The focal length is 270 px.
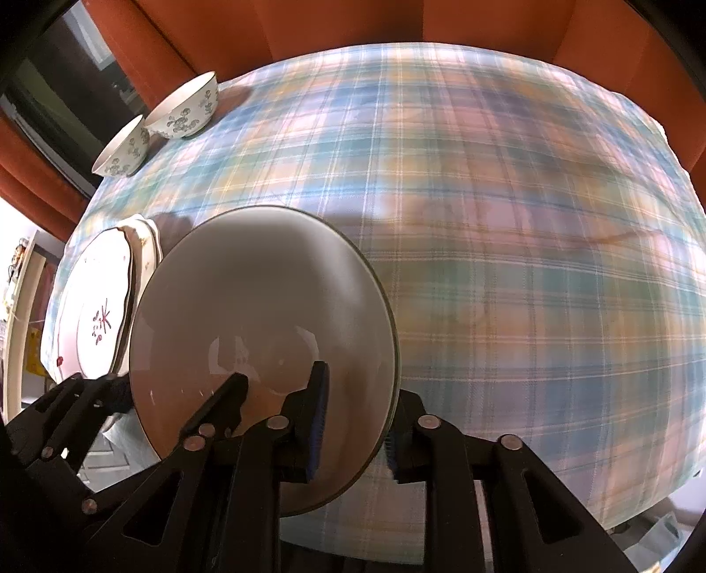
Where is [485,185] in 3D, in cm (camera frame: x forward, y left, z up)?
(17.4, -10.1, 8.8)

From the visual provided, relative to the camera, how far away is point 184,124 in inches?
9.59

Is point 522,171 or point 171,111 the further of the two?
point 171,111

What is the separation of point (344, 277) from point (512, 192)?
0.526 ft

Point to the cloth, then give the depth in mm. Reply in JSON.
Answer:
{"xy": [507, 220], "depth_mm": 162}

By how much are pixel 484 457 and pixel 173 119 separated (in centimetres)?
41.0

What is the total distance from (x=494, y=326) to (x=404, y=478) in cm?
11.1

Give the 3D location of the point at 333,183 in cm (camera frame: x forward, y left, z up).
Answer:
(19.9, 1.4, 9.3)

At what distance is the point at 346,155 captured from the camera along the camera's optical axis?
0.683 feet

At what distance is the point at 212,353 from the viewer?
130mm

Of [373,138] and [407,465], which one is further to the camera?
[373,138]

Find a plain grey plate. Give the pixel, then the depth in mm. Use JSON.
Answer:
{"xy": [264, 317], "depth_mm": 133}

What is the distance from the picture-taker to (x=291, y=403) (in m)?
0.085

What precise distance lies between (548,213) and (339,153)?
0.178m

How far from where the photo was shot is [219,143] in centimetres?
26.0

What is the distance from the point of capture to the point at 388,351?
8.5 centimetres

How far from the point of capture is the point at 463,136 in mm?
195

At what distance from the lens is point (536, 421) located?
120 millimetres

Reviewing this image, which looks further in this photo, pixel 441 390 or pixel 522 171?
pixel 522 171
